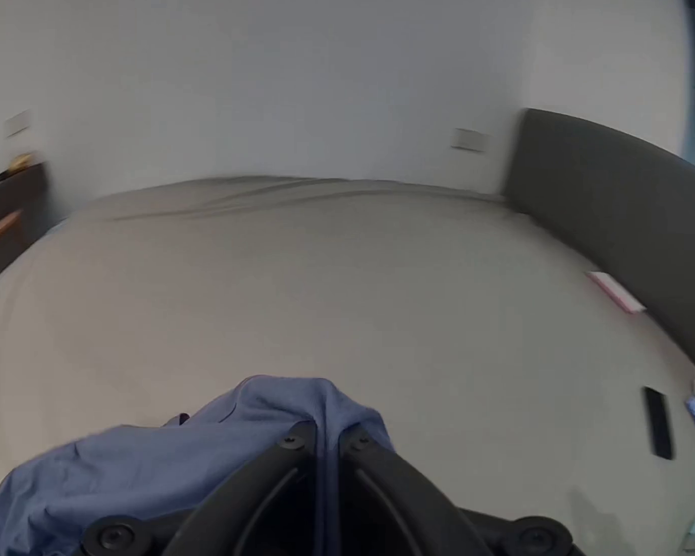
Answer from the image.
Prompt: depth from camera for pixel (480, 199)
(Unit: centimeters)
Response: 122.4 centimeters.

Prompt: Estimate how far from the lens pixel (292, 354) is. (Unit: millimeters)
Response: 384 millimeters.

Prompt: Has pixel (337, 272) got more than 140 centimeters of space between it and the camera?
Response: No.

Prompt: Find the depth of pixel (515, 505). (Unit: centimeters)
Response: 21.6 centimeters.

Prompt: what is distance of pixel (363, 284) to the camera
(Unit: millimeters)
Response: 547 millimeters.

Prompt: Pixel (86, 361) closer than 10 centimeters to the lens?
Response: No.

